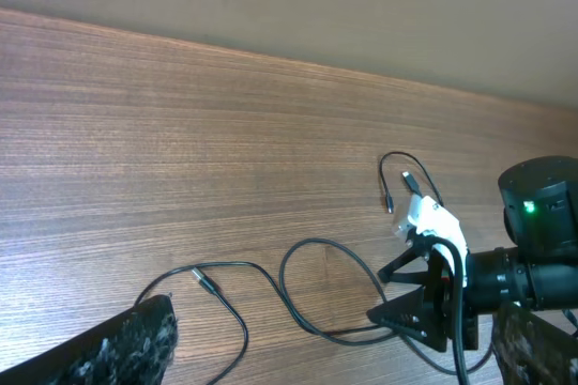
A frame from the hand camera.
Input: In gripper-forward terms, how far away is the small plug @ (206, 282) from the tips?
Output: It's 7.7 inches.
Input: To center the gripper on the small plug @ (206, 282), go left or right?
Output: Easy: left.
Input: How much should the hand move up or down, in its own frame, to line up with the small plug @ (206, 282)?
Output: Go 6.2 inches down.
